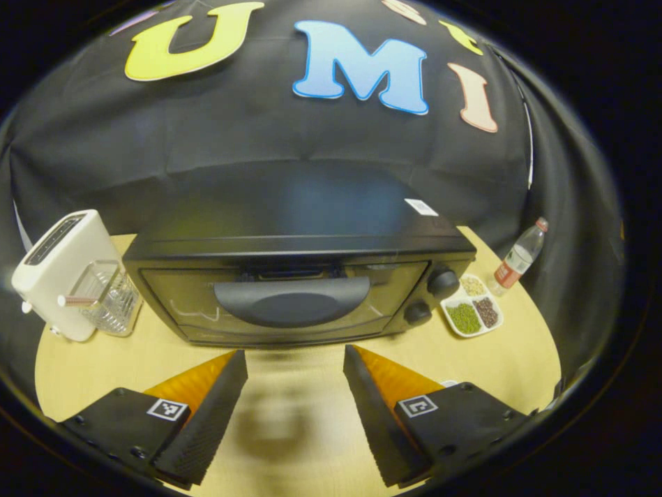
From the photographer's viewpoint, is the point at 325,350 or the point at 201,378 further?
the point at 325,350

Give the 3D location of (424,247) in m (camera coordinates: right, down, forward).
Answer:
(0.055, -0.001, 0.122)

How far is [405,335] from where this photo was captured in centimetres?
21.0

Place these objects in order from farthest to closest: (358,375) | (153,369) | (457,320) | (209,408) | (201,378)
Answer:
(457,320) → (153,369) → (358,375) → (201,378) → (209,408)

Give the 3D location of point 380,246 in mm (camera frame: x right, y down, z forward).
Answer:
(26, -1, 116)

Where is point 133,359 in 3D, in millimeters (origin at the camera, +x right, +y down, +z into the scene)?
(-184, 124, 124)

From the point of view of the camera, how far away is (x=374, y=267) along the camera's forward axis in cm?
12.0

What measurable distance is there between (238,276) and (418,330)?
20.1cm

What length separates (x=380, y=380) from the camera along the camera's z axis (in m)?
0.092

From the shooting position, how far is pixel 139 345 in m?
0.139

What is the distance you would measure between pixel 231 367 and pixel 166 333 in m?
0.127

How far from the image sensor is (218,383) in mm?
80

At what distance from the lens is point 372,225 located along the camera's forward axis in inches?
5.32

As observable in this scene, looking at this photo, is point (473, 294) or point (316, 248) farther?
point (473, 294)

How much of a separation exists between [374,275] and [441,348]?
159 millimetres

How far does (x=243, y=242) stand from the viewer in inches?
4.14

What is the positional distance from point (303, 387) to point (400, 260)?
14.3cm

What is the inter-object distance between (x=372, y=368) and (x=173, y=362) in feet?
0.571

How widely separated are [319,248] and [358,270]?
27 millimetres

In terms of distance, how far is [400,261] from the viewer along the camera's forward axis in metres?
0.121

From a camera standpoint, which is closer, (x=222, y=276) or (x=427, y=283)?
(x=222, y=276)

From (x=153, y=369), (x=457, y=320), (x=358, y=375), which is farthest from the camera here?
(x=457, y=320)

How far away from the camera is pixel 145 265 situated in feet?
0.285
